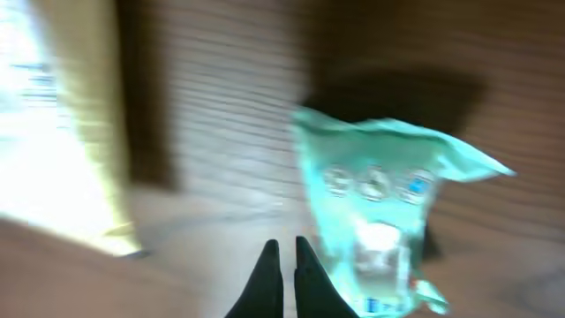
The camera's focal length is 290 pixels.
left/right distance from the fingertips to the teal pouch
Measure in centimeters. right 3.8 centimetres
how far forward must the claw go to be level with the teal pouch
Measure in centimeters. around 2.8 centimetres
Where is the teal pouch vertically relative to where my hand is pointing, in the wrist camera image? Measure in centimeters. up 2.3 centimetres
